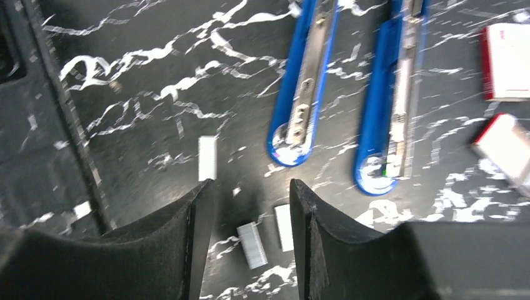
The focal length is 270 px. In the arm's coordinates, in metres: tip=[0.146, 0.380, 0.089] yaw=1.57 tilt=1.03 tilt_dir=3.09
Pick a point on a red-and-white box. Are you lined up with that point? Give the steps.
Red-and-white box: pixel (505, 40)
Where the gripper would land, going straight down: (247, 188)
Error right in the image ≈ 0.234 m
Error up in the image ≈ 0.131 m
Image right, in the arm's axes = (cos(yaw), sin(yaw)) = (cos(1.57), sin(1.57)) = (0.001, 1.000)
Image up, in the arm's axes = (-sin(yaw), cos(yaw)) = (-1.000, 0.001)
Move = error right × image right + error up × image up = 0.234 × (0.001, 1.000) + 0.131 × (-1.000, 0.001) = (-0.131, 0.234) m
New position = tip + move = (0.146, 0.380) + (-0.131, 0.234) = (0.015, 0.614) m
Distance to move = √((-0.131)² + 0.234²) = 0.268 m
Lined up (within 0.02 m)? 0.268 ≥ 0.02, so no
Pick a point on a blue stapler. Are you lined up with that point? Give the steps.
Blue stapler: pixel (295, 117)
Where the gripper would land, going straight down: (247, 188)
Error right in the image ≈ 0.034 m
Error up in the image ≈ 0.051 m
Image right, in the arm's axes = (cos(yaw), sin(yaw)) = (cos(1.57), sin(1.57)) = (0.001, 1.000)
Image up, in the arm's axes = (-sin(yaw), cos(yaw)) = (-1.000, 0.001)
Move = error right × image right + error up × image up = 0.034 × (0.001, 1.000) + 0.051 × (-1.000, 0.001) = (-0.051, 0.034) m
New position = tip + move = (0.146, 0.380) + (-0.051, 0.034) = (0.095, 0.414) m
Distance to move = √((-0.051)² + 0.034²) = 0.061 m
Lined up (within 0.02 m)? 0.061 ≥ 0.02, so no
